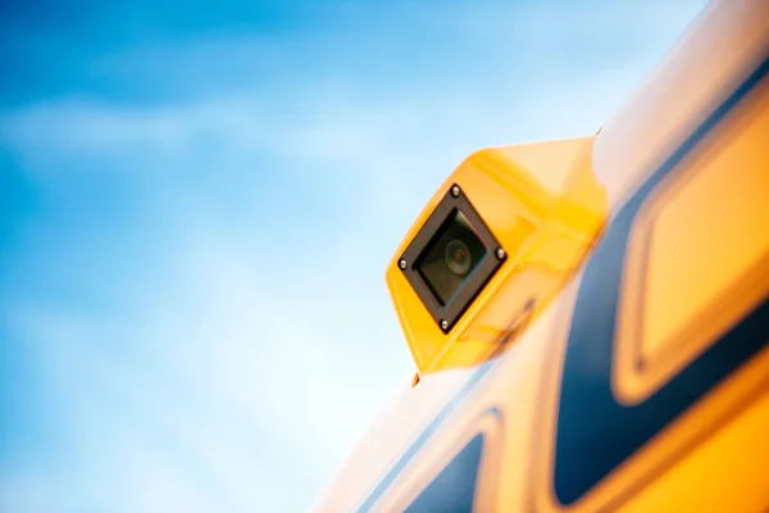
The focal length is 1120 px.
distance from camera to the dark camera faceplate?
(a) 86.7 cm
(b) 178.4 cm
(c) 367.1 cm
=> a
